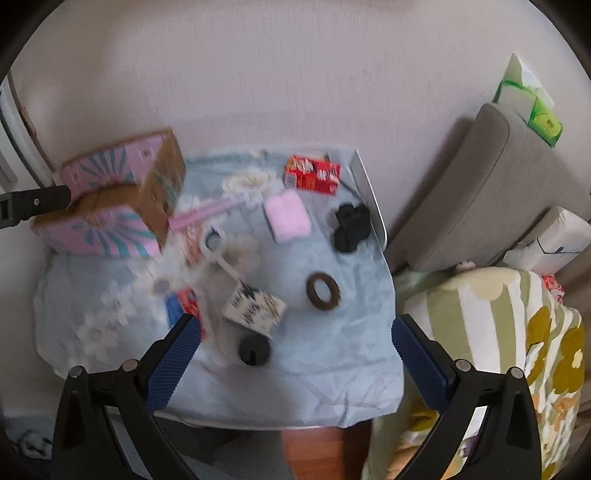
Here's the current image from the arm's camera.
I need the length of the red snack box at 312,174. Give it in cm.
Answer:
approximately 8.8 centimeters
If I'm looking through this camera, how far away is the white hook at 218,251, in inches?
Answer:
approximately 11.9 inches
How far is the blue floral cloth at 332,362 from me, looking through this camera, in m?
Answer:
approximately 0.237 meters
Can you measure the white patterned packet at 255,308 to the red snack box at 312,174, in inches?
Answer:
approximately 8.5 inches
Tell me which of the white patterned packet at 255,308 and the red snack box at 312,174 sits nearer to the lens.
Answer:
the white patterned packet
